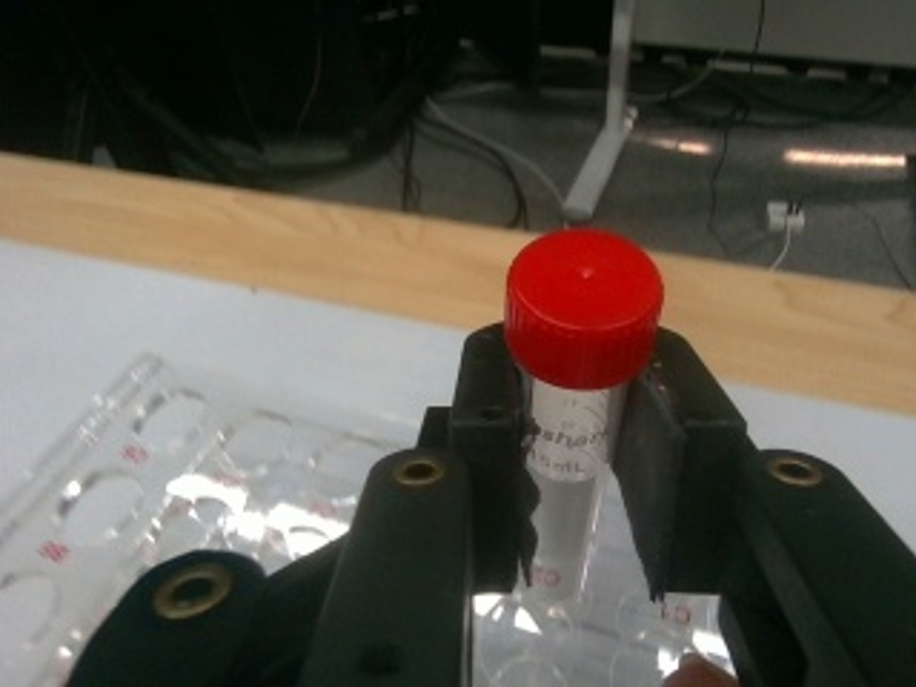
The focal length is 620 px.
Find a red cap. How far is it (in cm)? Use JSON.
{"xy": [582, 284], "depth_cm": 7.0}
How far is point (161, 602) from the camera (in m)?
0.06
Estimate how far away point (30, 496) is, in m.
0.22
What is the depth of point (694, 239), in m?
1.29
